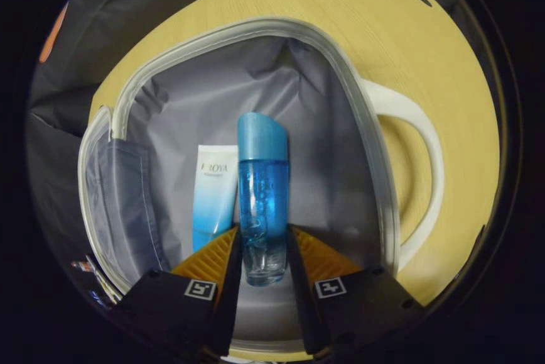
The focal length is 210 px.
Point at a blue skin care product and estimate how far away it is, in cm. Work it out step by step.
Pixel: (262, 133)
Edges: (239, 199), (288, 198)
Size in the image = sqrt((288 - 239)^2 + (199 - 198)^2) = 49 px
True size ≈ 4.0 cm
Depth = focal length * true size / size in the image = 210 * 4.0 / 49 = 17.1 cm
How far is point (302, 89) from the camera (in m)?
0.181
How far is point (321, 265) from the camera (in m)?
0.095
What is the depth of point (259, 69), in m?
0.192
